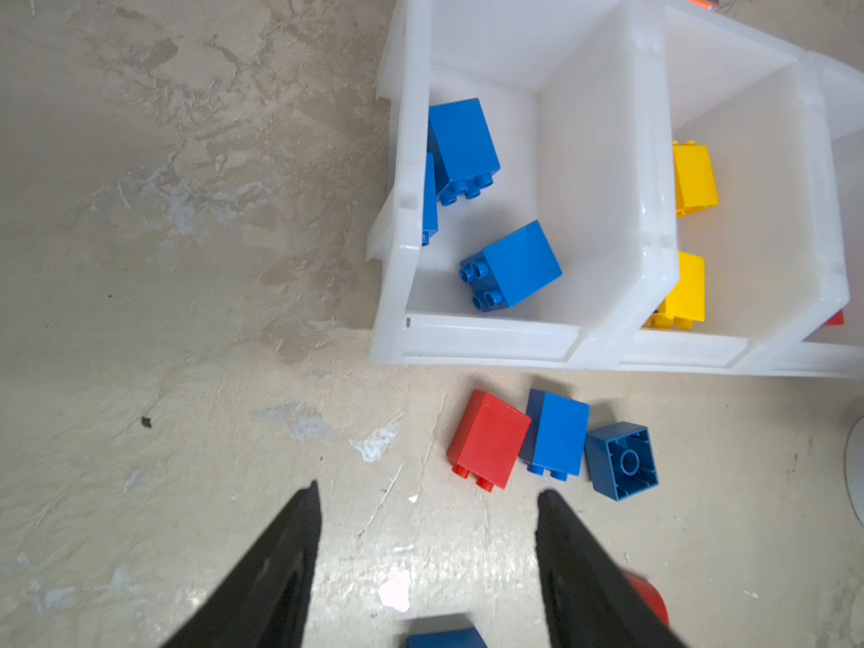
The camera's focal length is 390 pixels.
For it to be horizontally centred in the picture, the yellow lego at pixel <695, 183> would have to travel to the left.
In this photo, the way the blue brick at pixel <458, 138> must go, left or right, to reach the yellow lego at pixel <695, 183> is right.
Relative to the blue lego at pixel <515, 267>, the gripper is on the left.
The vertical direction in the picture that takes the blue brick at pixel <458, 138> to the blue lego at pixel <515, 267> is down.
